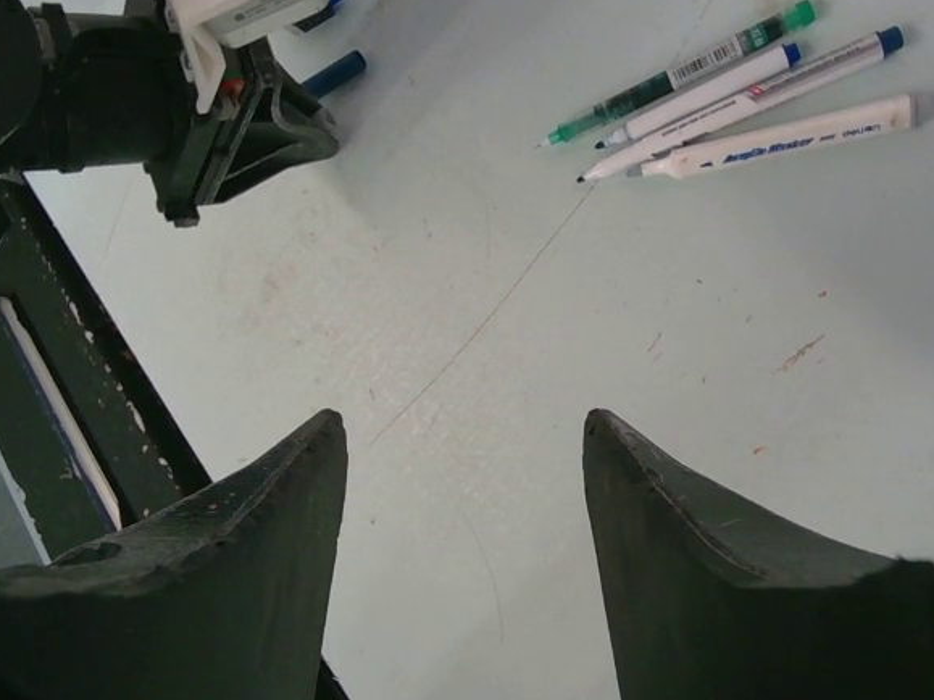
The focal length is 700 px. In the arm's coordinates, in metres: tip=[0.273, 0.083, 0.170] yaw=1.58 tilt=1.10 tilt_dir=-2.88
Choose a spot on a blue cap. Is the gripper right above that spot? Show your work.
Blue cap: at (889, 37)
Going straight down, the gripper lands at: (641, 433)
Offset right in the image ~ 0.104 m
Offset up in the image ~ 0.144 m
Image right, in the arm's axes = (cos(yaw), sin(yaw)) = (cos(1.58), sin(1.58)) = (-0.009, 1.000)
Image up, in the arm's axes = (-sin(yaw), cos(yaw)) = (-1.000, -0.009)
Move = offset right * image right + offset up * image up = 0.104 * (-0.009, 1.000) + 0.144 * (-1.000, -0.009) = (-0.145, 0.103) m
New position = tip + move = (0.273, 0.083) + (-0.145, 0.103) = (0.128, 0.186) m
Length of the move = sqrt((-0.145)**2 + 0.103**2) = 0.178 m
Lined up (within 0.02 m)? 0.178 >= 0.02, so no
